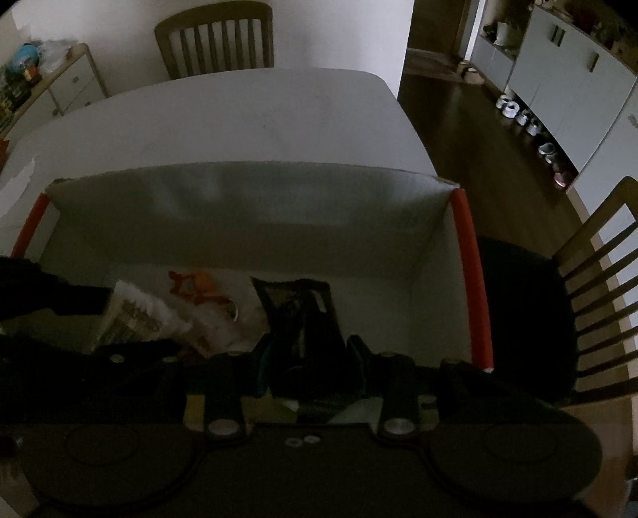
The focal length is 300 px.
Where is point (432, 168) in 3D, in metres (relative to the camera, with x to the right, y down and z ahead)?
(0.130, -0.113, 0.291)

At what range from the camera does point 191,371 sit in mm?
87

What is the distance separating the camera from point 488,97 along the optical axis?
1774 mm

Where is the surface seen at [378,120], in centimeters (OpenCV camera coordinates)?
(8.1, -18.7, 32.8)

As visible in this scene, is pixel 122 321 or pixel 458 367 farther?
pixel 122 321

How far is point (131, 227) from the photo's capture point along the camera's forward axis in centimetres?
17.9

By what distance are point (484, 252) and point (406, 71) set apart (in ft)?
6.496

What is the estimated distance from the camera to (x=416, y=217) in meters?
0.157

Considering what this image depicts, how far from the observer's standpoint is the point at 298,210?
163mm

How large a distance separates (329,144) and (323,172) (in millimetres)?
191

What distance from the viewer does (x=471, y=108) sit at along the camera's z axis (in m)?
1.665

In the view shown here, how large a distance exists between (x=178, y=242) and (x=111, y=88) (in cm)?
129.3

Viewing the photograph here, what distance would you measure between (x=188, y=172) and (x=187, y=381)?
106mm

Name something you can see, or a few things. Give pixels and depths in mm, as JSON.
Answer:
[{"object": "white table", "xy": [247, 116], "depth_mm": 334}, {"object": "black snack packet", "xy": [301, 314], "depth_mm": 129}, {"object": "swab bag", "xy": [132, 318], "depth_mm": 141}]

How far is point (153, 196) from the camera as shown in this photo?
154 millimetres

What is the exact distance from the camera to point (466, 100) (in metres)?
1.714

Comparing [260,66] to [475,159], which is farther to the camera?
[475,159]

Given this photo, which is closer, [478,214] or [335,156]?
[335,156]
